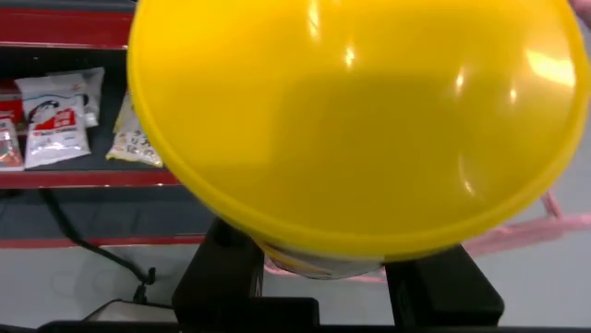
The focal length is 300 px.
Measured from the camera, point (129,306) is 892 millimetres away.
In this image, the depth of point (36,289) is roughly 1016 millimetres.
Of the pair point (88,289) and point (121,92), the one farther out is point (88,289).
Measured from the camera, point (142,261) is 1067 millimetres away.
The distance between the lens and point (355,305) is 1096 millimetres.
